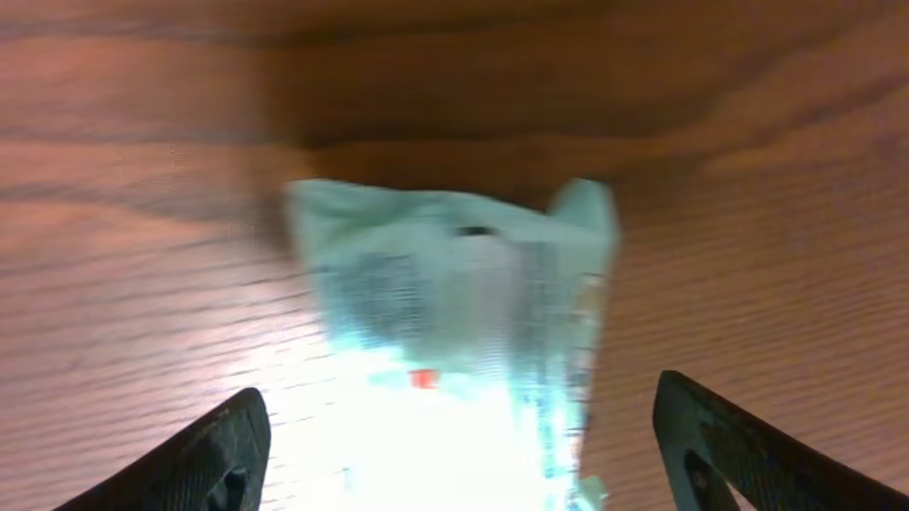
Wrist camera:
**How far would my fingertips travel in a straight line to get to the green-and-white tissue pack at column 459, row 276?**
2.1 in

